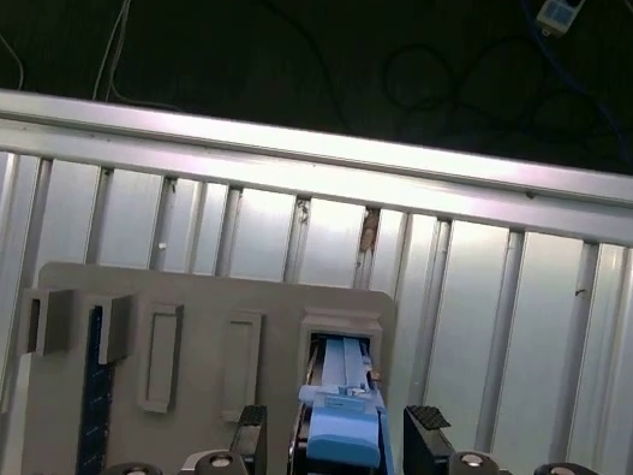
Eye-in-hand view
<question>I'd like the distance from the camera to the disk near [344, 473].</question>
<answer>around 11.9 cm</answer>
<question>How far back from the lens is pixel [105, 94]?</question>
<answer>around 116.8 cm</answer>
<question>So is pixel [157, 251] further from the camera than 70 cm, would you say? Return a boolean.</question>
<answer>false</answer>
<question>I'm trying to figure out if pixel [248, 331] or pixel [470, 39] is closer to the camera. Which?</question>
<answer>pixel [248, 331]</answer>
<question>Is it the case that pixel [202, 78] is closer to the camera than pixel [603, 230]? Return a boolean.</question>
<answer>false</answer>
<question>Report the point-to-point distance between the disk near [344, 473] and pixel [105, 94].</question>
<answer>around 124.8 cm</answer>
<question>What distance is pixel [71, 441] from the camera at?</question>
<answer>around 26.9 cm</answer>
<question>Estimate, in the real 3D scene, the distance from pixel [157, 251] to pixel [603, 230].</question>
<answer>around 25.1 cm</answer>
